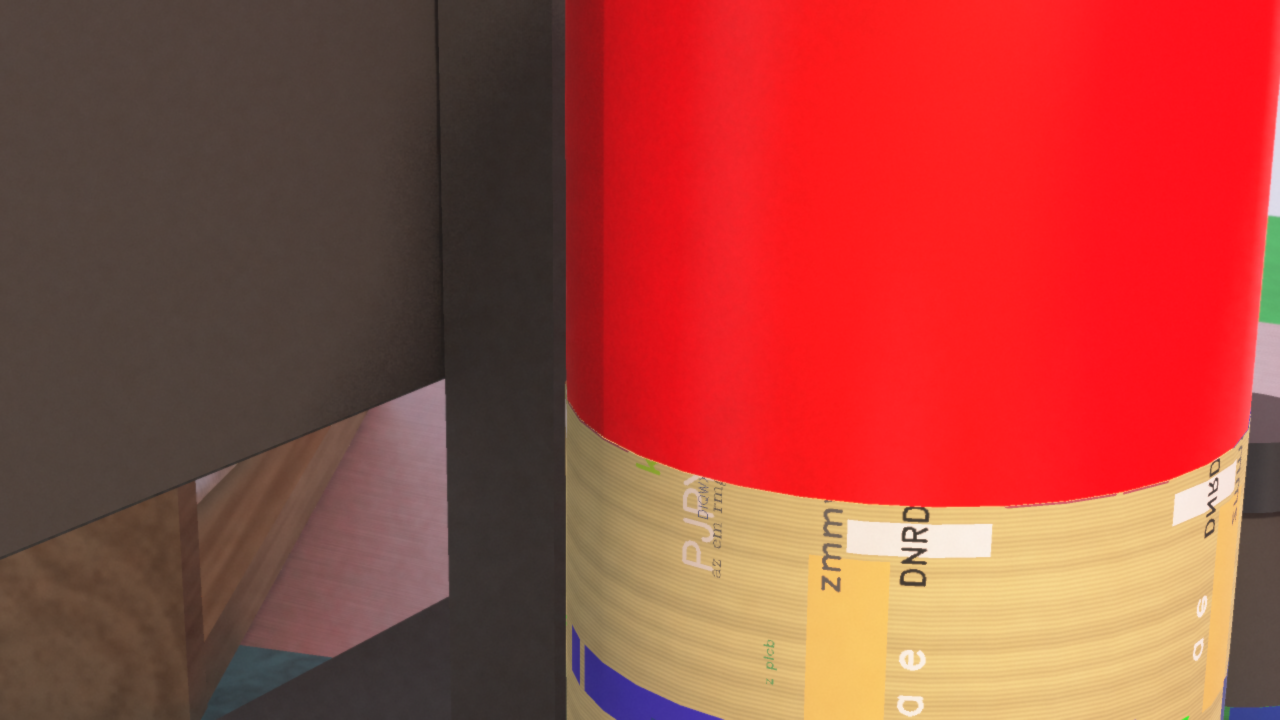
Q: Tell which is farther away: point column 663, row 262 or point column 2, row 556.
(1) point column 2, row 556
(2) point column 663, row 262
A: 1
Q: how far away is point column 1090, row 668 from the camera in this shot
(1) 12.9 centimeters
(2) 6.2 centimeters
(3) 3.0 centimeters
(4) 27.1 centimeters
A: 4
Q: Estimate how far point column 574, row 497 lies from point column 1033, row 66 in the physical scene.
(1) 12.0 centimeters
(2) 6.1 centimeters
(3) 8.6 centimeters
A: 3
